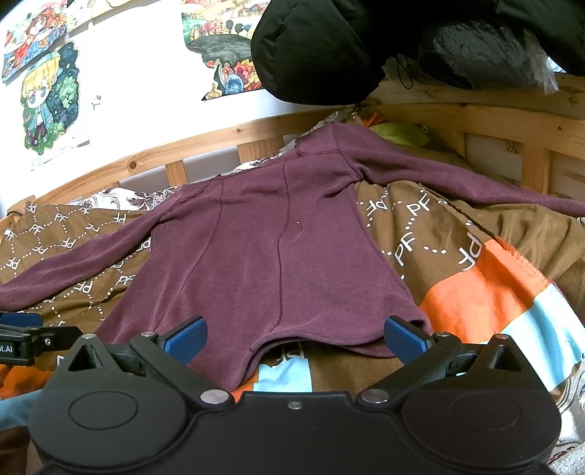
[INFO] the point at x=496, y=297 depth value: 16.2 cm
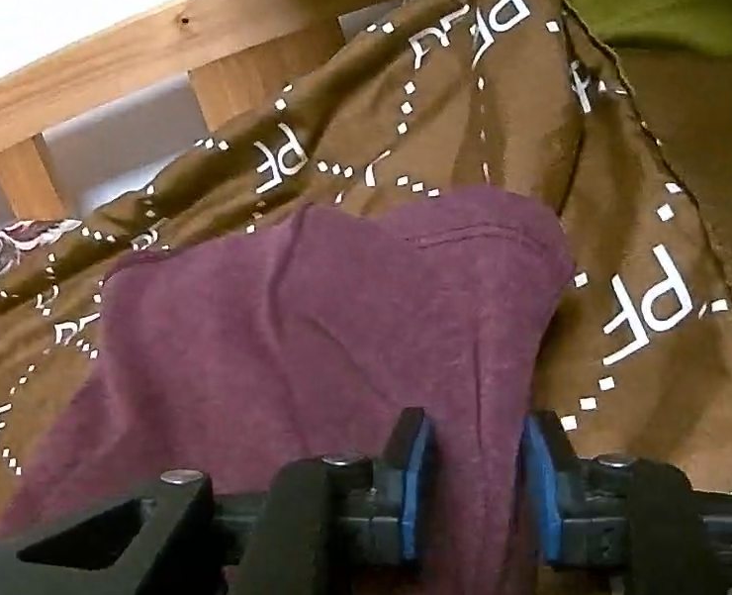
[INFO] the point at x=268, y=41 depth value: 50.9 cm
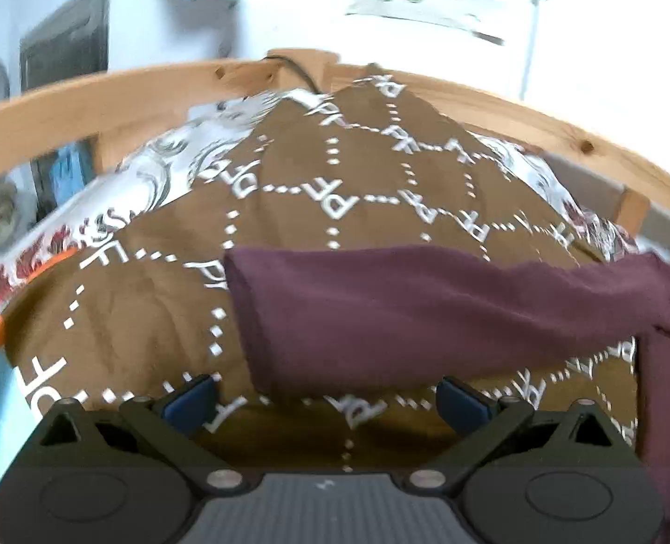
[INFO] the point at x=328, y=445 depth value: 13.9 cm
